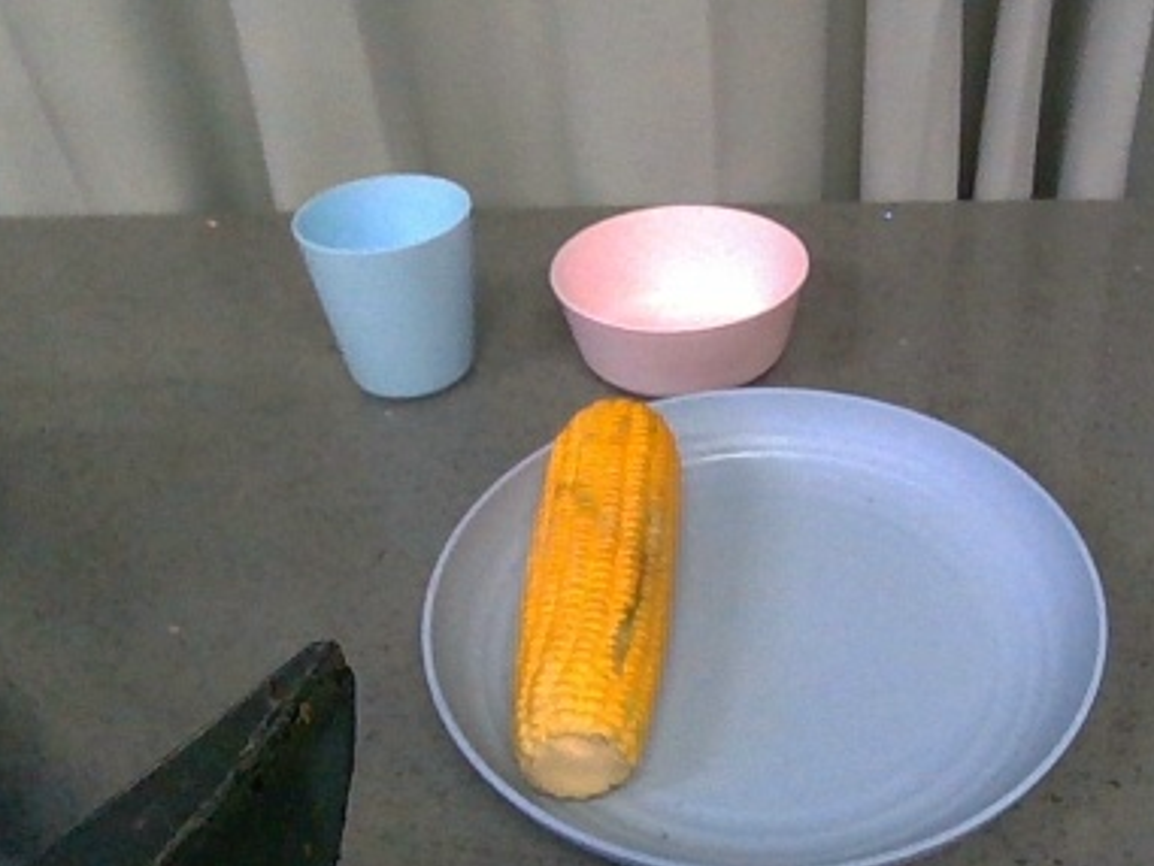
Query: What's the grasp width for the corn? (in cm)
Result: approx. 4.6 centimetres
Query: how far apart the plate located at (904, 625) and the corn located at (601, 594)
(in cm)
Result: approx. 11.0 centimetres
